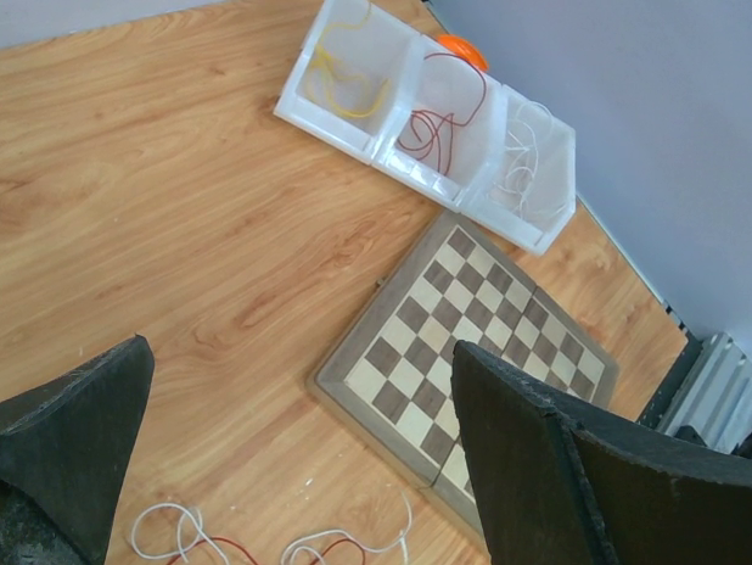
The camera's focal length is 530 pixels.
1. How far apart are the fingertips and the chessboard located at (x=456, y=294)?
I estimate 44.9 cm.
